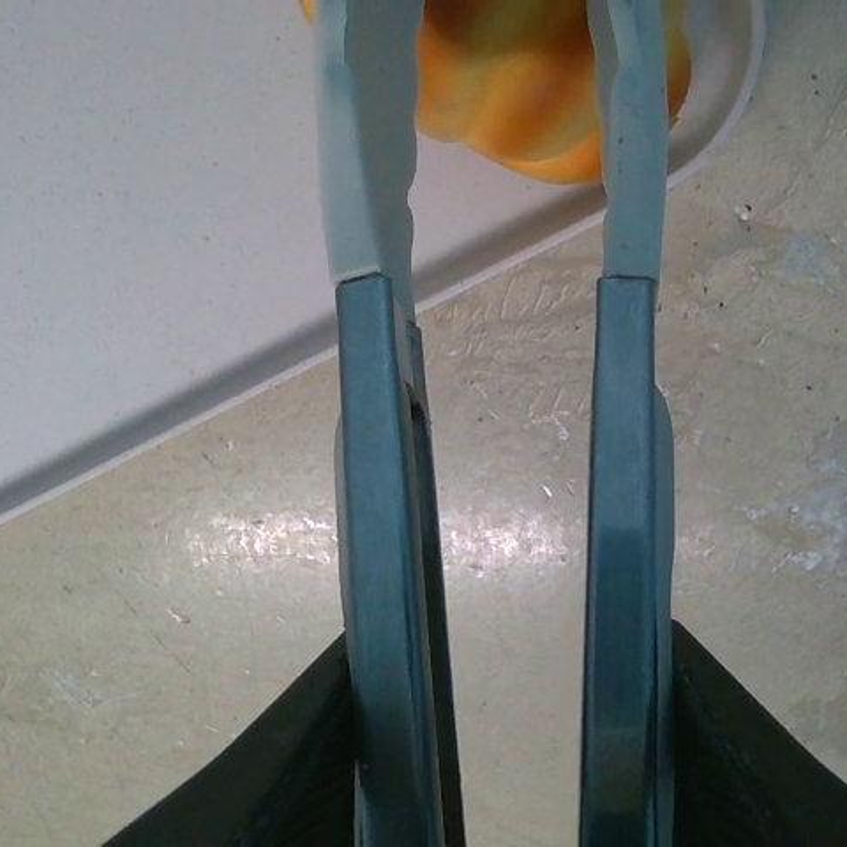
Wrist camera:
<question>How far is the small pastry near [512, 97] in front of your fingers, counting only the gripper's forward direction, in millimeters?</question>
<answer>approximately 81 mm</answer>
